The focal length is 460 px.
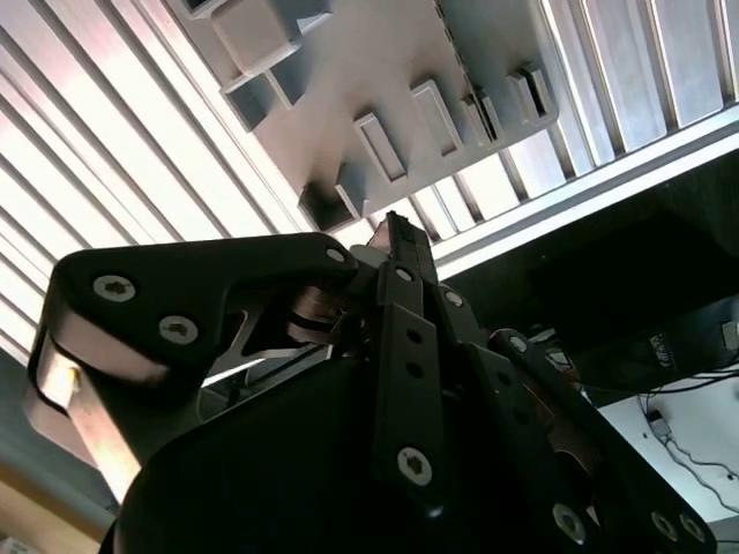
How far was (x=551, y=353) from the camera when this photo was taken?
1278 mm

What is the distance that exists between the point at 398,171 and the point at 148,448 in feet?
1.008

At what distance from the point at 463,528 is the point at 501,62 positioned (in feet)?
1.053

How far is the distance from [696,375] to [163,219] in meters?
1.261

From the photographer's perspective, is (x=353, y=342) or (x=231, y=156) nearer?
(x=353, y=342)

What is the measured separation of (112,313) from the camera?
7.3 centimetres

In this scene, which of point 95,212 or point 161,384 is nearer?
point 161,384

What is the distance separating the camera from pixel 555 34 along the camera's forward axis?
0.311 m

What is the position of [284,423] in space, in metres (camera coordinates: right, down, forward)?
(-0.013, 0.024, 0.073)

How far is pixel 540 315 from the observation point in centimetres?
143.4

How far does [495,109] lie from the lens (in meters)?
0.334

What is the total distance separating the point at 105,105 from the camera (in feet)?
1.138

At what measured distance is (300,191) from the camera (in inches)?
14.74

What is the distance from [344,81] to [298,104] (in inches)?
1.51

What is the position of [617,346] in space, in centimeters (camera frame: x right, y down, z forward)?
(57.3, 16.9, 104.6)

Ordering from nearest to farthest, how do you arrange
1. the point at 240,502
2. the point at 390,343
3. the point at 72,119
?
the point at 240,502
the point at 390,343
the point at 72,119

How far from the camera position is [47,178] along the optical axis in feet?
1.242

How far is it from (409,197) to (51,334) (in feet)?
1.068

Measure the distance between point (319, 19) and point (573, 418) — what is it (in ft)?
0.958

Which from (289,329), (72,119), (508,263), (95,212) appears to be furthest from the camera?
(508,263)

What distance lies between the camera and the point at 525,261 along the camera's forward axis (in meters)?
1.340

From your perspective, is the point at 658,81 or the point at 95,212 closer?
the point at 658,81

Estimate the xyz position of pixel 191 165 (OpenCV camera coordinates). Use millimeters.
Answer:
(-144, -88, 371)
